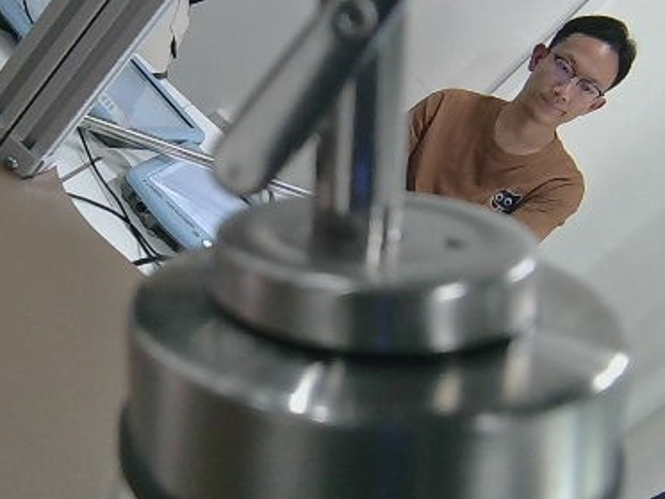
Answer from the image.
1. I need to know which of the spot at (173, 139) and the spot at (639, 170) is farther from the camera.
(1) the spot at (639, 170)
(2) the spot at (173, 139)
(1) the spot at (639, 170)
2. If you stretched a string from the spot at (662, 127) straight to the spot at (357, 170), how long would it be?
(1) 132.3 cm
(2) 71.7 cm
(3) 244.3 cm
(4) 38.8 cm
(3) 244.3 cm
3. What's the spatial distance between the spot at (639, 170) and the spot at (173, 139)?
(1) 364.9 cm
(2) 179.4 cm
(2) 179.4 cm
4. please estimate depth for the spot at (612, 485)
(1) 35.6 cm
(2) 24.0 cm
(2) 24.0 cm
